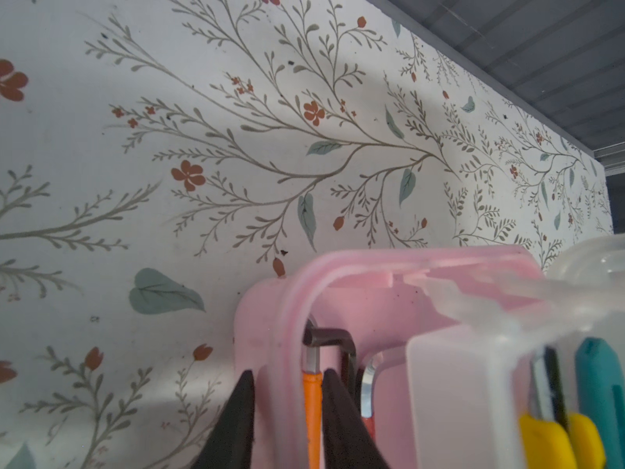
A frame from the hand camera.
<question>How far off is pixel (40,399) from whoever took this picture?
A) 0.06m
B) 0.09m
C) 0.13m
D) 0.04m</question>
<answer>B</answer>
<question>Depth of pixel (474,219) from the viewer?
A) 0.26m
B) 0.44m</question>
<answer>A</answer>
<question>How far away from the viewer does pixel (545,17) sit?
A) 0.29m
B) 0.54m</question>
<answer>A</answer>
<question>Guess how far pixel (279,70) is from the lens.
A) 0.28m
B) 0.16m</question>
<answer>B</answer>
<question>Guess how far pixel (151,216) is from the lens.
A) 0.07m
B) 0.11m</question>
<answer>B</answer>
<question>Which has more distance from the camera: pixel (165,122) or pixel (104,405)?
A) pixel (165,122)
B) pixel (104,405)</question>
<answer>A</answer>
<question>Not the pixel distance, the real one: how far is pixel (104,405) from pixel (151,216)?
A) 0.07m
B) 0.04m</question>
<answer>A</answer>
